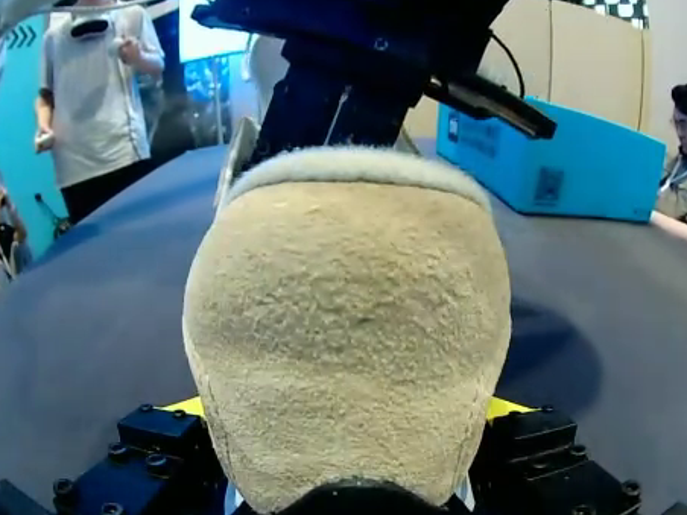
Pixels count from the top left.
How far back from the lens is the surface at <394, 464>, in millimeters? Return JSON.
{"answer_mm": 54}

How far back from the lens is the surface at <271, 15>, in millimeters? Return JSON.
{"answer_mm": 80}

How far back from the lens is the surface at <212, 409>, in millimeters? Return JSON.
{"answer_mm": 59}

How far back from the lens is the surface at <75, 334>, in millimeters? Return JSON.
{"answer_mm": 173}

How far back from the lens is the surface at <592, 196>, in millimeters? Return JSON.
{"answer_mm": 330}

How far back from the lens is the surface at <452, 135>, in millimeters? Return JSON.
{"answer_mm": 542}

